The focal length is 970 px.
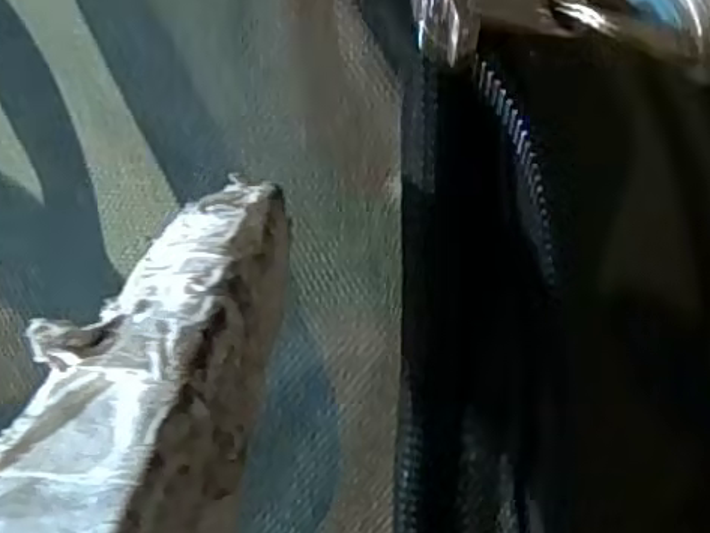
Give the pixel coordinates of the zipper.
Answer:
(431, 364)

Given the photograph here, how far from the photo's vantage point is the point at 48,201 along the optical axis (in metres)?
0.199

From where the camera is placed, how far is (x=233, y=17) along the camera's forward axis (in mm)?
157

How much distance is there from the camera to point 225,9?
0.158 m

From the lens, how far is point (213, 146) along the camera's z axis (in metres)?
0.163

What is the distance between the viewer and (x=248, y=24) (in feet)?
0.509

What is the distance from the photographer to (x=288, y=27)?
5.92 inches
